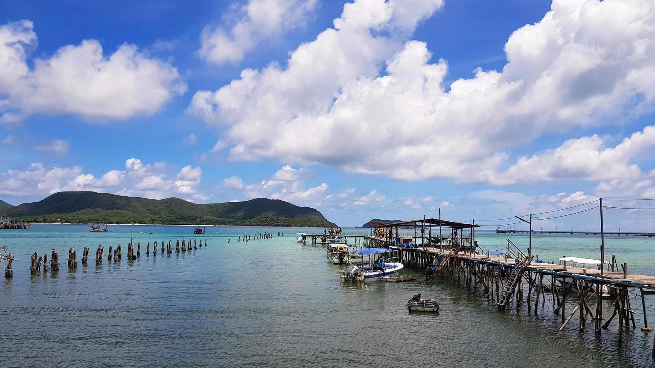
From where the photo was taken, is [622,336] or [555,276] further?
[555,276]

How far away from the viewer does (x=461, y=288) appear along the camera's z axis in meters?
43.8

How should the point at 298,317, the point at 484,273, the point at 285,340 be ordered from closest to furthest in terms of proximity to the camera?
the point at 285,340, the point at 298,317, the point at 484,273

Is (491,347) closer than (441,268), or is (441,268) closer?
(491,347)

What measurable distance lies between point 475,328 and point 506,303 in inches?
284

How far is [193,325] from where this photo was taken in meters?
26.7

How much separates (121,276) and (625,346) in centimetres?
4600

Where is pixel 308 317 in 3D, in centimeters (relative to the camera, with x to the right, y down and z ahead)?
(-127, 898, 2930)

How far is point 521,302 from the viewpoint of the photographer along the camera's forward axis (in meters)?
34.3

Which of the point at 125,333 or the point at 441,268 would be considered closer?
the point at 125,333

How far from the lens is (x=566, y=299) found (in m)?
36.7

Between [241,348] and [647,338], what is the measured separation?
22752mm

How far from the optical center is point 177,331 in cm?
2538

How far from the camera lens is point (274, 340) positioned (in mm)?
23814

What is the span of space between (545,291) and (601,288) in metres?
15.4

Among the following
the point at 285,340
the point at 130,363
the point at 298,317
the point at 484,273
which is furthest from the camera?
the point at 484,273

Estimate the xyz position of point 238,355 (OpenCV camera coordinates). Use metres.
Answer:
(-4.35, 8.41, 21.46)

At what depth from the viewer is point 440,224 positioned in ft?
188

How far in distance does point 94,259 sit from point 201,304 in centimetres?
4319

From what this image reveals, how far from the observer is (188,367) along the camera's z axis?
19840mm

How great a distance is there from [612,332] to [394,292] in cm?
1822

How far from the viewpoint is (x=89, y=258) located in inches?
2716

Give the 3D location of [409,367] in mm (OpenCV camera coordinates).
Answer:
(3774, 8512, 20118)
